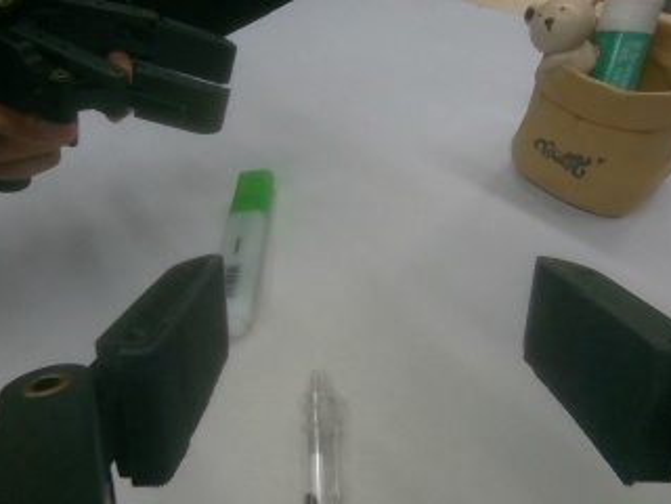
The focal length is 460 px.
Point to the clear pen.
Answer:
[323, 435]

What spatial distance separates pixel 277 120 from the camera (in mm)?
368

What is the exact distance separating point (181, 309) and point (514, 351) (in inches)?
6.96

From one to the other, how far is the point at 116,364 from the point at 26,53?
6.75 inches

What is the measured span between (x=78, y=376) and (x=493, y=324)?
0.638 feet

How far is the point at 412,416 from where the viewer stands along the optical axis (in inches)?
7.85

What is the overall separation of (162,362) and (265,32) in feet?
1.585

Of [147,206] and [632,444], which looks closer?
[632,444]

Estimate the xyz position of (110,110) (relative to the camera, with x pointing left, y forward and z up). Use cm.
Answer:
(9.8, 19.6, 6.1)

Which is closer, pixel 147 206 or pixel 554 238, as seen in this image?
pixel 554 238

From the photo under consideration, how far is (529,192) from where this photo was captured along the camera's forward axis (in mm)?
273

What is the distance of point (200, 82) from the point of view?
20.7 cm

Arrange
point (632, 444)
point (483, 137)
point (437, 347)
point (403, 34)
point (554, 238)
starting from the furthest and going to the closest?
point (403, 34) → point (483, 137) → point (554, 238) → point (437, 347) → point (632, 444)

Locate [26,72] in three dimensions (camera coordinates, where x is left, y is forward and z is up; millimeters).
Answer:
(120, 176, 70)

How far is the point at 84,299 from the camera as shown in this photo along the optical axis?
277 millimetres

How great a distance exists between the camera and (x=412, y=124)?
335 mm

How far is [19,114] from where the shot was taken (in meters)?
0.210

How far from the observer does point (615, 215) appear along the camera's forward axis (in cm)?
24.6
